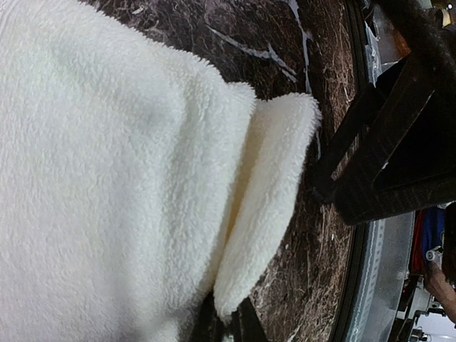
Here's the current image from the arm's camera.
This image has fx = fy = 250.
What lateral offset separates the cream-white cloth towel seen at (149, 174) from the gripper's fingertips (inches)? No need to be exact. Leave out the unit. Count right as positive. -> -1
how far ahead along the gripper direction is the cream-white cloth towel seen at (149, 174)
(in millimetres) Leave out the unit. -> 12
